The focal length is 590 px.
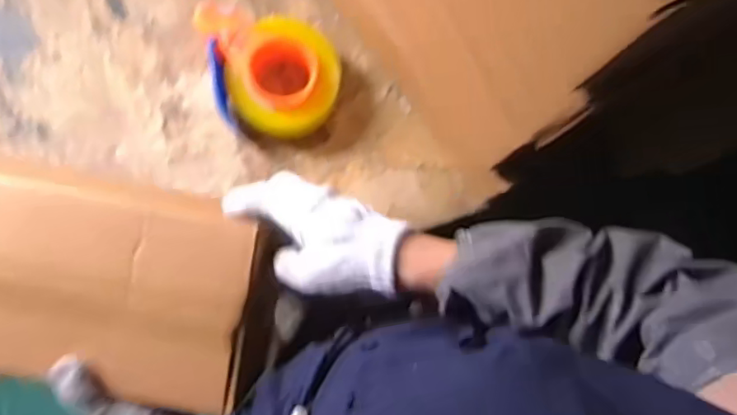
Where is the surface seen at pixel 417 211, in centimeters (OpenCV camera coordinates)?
(6.1, 0.5, 72.1)

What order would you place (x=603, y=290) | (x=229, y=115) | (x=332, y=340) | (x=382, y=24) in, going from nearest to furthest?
(x=603, y=290), (x=332, y=340), (x=382, y=24), (x=229, y=115)

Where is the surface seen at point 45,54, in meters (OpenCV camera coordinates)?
(-0.375, -0.178, 0.730)

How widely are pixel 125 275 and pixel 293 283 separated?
14.2 cm

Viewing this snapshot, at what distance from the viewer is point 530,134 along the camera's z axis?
49.6cm

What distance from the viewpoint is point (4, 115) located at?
0.719 meters

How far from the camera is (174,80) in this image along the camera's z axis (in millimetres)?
732

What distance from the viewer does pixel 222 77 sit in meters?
0.691

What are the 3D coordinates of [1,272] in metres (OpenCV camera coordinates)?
(-0.301, 0.054, 0.505)

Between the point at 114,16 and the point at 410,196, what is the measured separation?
0.412m

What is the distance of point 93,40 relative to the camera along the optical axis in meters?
0.736

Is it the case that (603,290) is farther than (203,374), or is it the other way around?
(203,374)

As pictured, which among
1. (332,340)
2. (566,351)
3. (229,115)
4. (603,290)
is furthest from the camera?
(229,115)

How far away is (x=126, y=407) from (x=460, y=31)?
43.7cm

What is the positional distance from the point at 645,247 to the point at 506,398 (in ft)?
0.650

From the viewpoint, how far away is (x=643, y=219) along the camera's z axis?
92.7cm

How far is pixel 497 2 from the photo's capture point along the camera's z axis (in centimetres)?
44.6

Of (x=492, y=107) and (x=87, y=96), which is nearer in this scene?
(x=492, y=107)

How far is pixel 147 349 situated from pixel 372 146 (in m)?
0.356

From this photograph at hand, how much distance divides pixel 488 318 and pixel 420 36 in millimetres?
296

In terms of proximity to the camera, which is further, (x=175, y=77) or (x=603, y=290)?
(x=175, y=77)

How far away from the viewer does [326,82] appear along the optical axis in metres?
0.695

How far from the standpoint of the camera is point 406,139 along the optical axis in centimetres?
73.2
